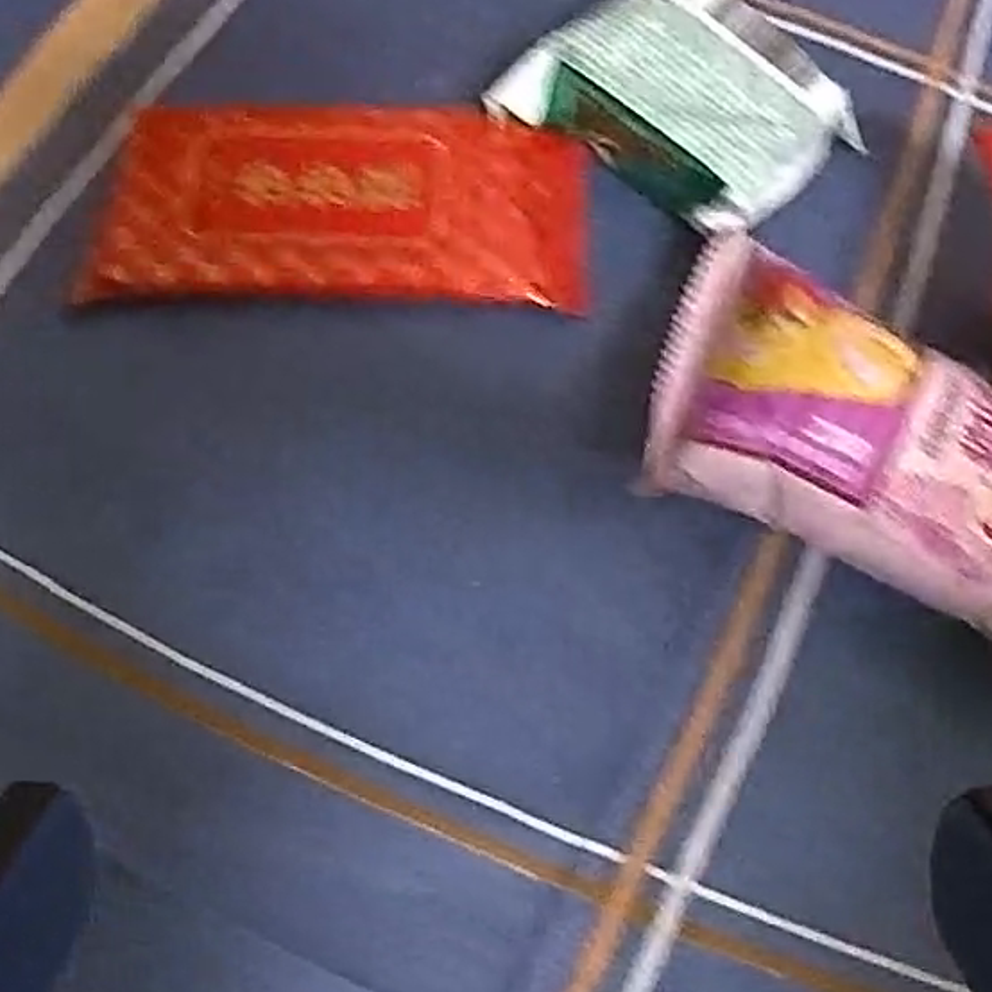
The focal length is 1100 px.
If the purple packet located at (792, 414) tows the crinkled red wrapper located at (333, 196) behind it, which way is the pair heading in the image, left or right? right
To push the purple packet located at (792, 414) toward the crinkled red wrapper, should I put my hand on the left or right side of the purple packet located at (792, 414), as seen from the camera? right
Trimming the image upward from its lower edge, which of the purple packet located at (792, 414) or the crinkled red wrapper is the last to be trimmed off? the crinkled red wrapper
